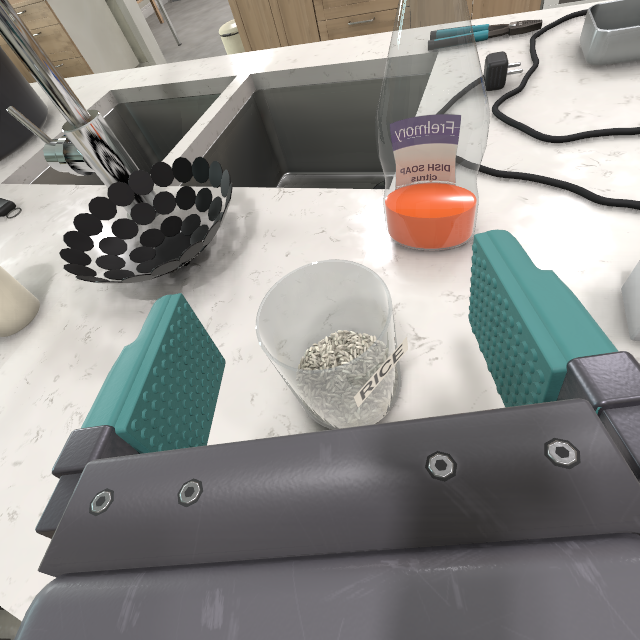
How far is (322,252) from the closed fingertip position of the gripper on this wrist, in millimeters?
274

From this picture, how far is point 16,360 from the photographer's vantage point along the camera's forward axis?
41.1cm

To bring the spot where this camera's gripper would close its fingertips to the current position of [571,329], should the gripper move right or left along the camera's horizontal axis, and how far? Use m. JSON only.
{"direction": "right", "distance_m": 0.049}

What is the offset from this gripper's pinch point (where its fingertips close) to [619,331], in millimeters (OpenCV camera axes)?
(219, 13, 145)

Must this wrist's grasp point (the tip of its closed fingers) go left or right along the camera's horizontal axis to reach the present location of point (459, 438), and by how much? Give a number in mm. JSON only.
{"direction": "right", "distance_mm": 19}

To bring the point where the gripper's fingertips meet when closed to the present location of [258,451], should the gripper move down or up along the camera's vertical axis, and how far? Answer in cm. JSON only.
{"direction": "down", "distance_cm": 2.9}

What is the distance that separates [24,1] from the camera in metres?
2.938

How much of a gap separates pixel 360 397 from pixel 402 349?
0.041 meters

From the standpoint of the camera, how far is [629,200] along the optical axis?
334 millimetres

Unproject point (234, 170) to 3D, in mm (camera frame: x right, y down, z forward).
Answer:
(-169, -295, 733)

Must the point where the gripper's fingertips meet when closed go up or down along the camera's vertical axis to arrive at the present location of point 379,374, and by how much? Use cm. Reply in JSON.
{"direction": "down", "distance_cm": 3.7}

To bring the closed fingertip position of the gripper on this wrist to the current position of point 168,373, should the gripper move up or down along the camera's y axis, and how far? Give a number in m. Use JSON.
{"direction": "down", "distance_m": 0.021}

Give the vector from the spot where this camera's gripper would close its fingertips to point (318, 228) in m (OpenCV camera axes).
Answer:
(-0.006, -0.099, 0.290)

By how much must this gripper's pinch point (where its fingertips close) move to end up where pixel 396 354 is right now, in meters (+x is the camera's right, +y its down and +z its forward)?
(0.043, 0.026, 0.096)

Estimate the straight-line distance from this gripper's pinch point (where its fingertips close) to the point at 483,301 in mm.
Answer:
49

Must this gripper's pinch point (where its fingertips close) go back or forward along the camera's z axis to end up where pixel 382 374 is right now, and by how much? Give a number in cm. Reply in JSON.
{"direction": "forward", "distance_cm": 9.5}

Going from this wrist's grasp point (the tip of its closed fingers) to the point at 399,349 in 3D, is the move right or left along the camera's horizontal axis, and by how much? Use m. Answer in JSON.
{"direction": "right", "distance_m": 0.045}

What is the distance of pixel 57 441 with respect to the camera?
33.6cm
